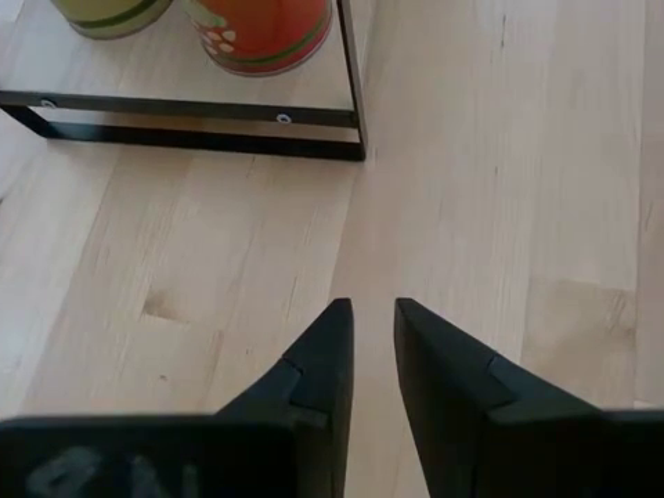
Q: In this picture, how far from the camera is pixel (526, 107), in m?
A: 0.24
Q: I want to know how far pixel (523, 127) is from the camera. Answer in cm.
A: 24
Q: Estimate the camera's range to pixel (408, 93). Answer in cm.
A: 25
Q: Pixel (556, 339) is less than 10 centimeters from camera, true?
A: No
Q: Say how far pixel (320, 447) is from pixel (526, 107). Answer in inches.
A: 9
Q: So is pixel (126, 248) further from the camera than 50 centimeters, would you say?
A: No
